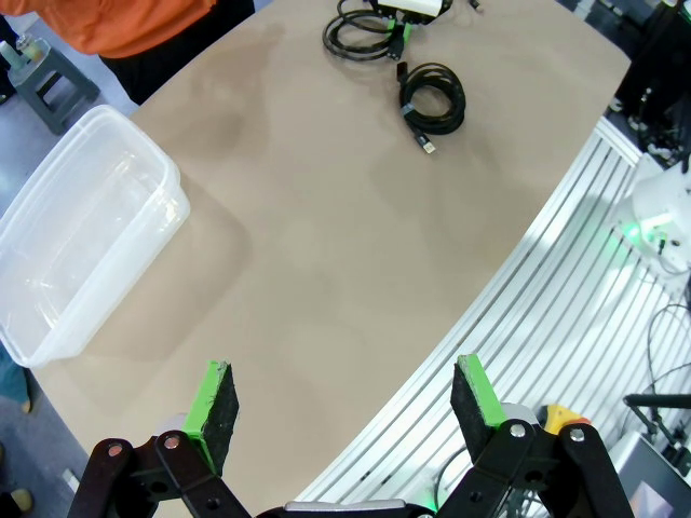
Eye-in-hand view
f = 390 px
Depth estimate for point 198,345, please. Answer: 475 millimeters
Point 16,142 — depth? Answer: 1604 millimeters
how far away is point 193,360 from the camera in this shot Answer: 471 millimeters
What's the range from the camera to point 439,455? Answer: 573 millimeters
